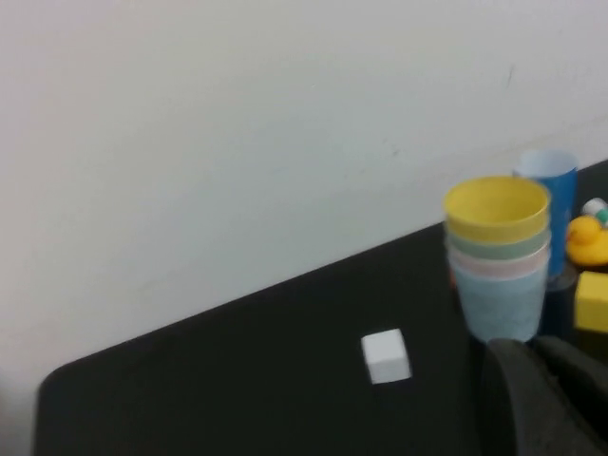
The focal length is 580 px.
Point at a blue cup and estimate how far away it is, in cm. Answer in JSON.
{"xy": [552, 168], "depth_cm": 52.9}
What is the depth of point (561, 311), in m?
0.549
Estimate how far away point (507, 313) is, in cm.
49.6
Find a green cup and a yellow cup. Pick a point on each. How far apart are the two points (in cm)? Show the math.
Green cup: at (486, 251), depth ~ 45.7 cm
Yellow cup: at (499, 208), depth ~ 48.6 cm
Difference in the image plane ~ 4.0 cm
Depth difference = 48.6 - 45.7 = 2.9 cm
Total distance = sqrt(difference in the image plane**2 + depth difference**2) = sqrt(4.0**2 + 2.9**2) = 4.9 cm
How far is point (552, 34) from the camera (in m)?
0.641
